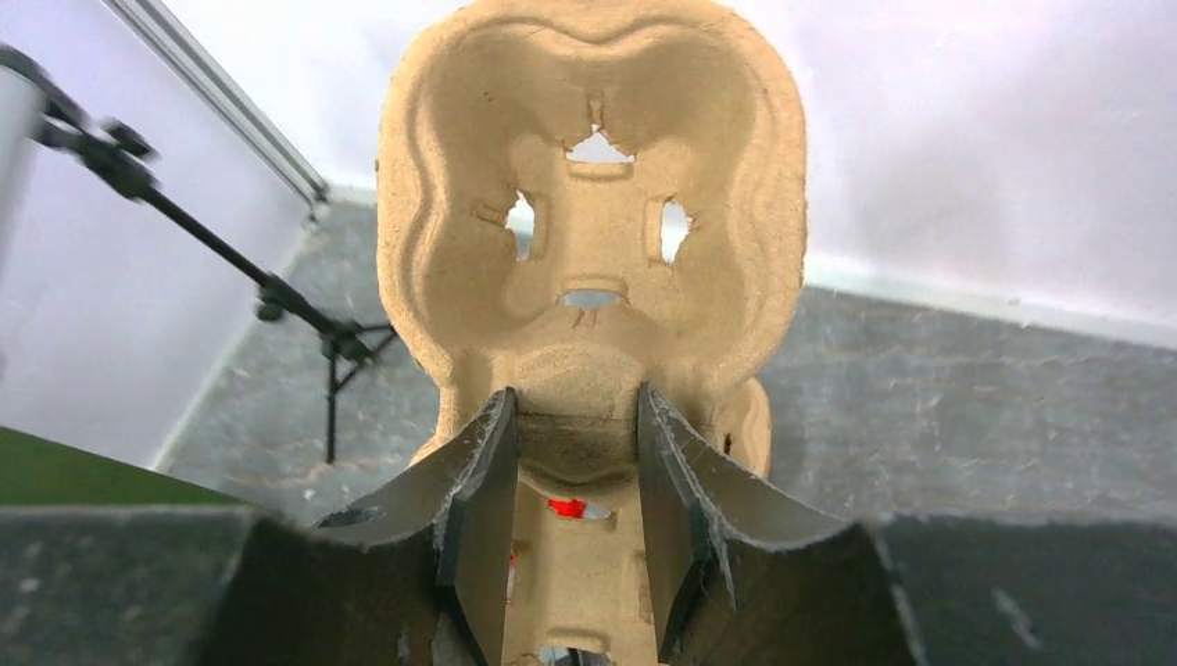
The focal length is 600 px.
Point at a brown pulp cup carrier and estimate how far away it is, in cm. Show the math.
Position in the image: (529, 72)
Opposite edges: (400, 332), (784, 332)
Span in pixels = 784 - 400 = 384 px
True span: about 9.3 cm
Distance = focal length * true span / span in pixels = 600 * 9.3 / 384 = 14.5 cm
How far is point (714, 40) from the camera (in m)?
0.144
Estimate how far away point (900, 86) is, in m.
0.372
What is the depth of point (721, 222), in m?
0.152
